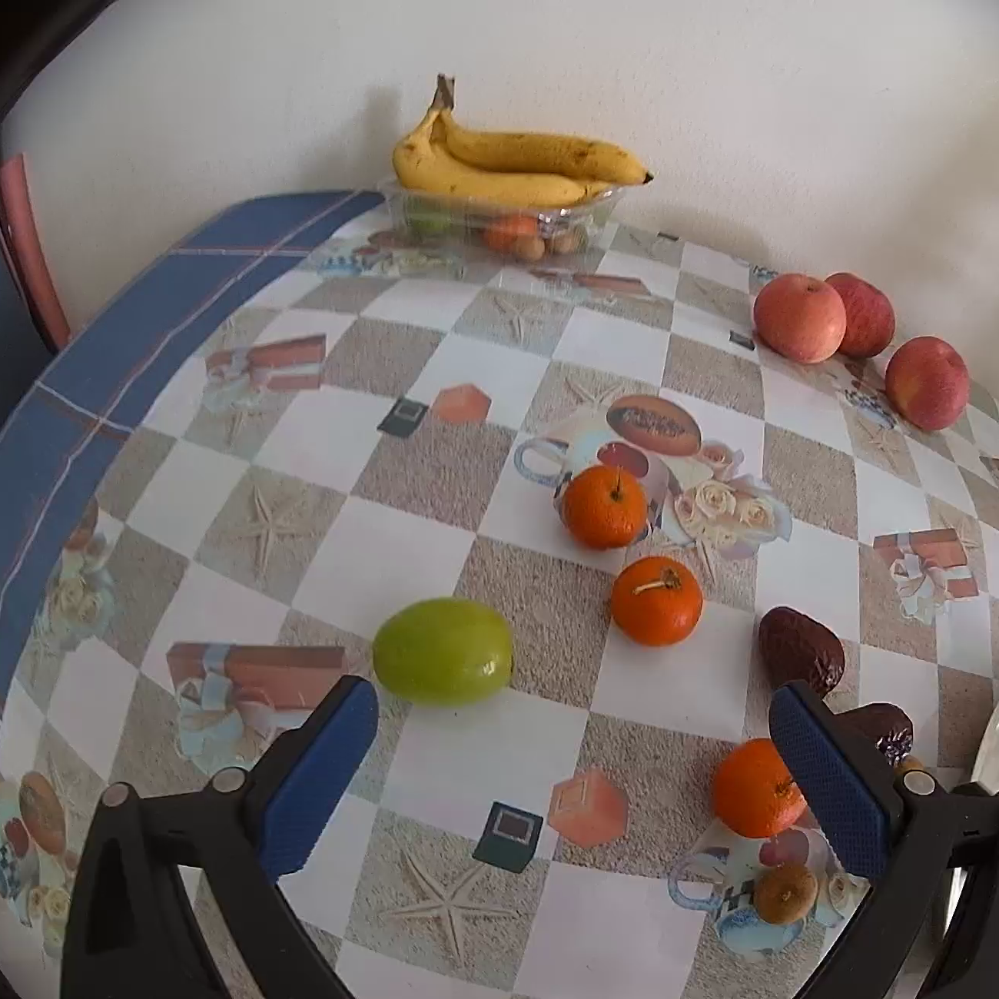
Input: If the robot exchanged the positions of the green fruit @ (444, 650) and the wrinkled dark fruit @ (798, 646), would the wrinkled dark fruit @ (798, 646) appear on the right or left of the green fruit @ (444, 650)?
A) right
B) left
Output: B
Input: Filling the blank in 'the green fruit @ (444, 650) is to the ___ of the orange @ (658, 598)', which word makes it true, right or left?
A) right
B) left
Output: B
